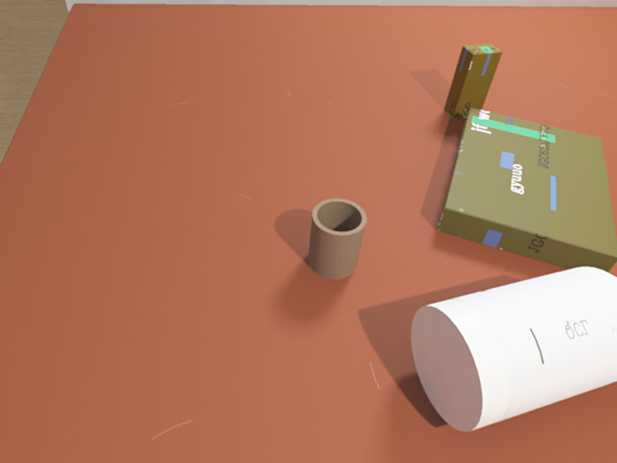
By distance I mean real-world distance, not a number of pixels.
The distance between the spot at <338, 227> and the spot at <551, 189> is 180 mm.
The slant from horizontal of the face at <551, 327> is 18°.
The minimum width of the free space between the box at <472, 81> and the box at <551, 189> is 17 mm.
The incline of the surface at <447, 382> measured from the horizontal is 90°.
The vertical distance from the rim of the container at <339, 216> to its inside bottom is 39 mm.
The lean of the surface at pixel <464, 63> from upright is 0°.
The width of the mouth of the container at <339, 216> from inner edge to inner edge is 30 mm.
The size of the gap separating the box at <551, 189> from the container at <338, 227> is 72 mm.
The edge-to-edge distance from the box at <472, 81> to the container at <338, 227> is 226 mm.
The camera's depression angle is 44°.
